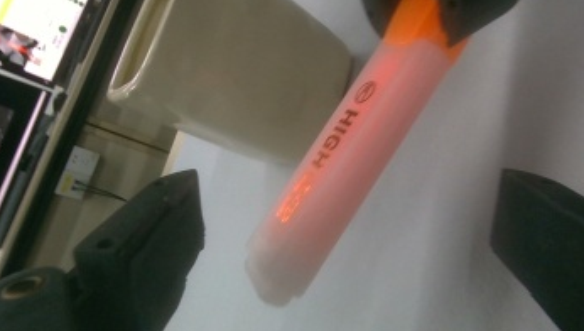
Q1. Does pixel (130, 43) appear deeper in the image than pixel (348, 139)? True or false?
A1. True.

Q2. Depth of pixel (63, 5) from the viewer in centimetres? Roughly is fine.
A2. Pixel (63, 5) sits about 151 cm away.

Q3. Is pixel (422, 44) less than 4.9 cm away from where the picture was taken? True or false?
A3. False.

